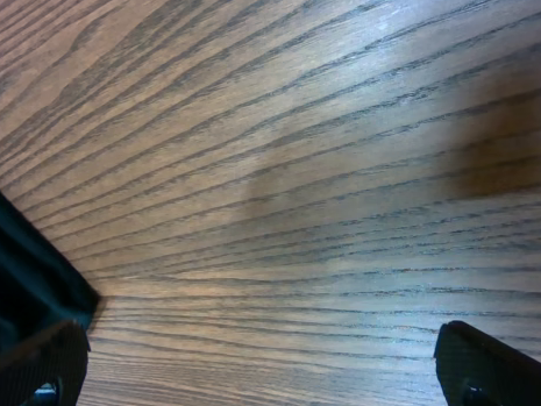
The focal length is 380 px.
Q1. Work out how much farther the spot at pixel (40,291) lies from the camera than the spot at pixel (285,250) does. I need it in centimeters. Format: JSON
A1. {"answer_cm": 6.9}

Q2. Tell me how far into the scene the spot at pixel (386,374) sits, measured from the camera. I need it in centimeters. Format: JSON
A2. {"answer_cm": 15.8}

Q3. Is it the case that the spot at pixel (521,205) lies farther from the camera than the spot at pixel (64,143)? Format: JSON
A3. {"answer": false}

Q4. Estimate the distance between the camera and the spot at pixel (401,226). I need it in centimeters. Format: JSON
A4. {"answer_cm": 13.5}

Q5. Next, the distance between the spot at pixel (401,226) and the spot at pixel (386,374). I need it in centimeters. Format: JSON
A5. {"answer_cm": 6.7}

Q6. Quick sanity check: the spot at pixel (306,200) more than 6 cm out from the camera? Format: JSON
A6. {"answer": true}

